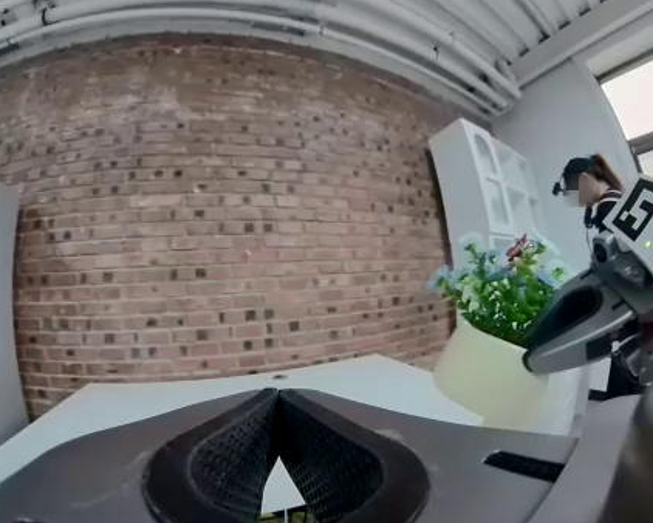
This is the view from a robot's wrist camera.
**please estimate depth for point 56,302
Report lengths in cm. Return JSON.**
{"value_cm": 49.9}

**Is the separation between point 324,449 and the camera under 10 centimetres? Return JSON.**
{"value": true}

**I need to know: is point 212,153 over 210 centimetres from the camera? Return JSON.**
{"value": false}

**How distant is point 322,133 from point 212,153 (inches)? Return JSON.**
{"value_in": 21.6}

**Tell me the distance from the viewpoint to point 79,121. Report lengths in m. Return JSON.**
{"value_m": 0.587}

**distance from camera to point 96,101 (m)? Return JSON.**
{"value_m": 0.626}

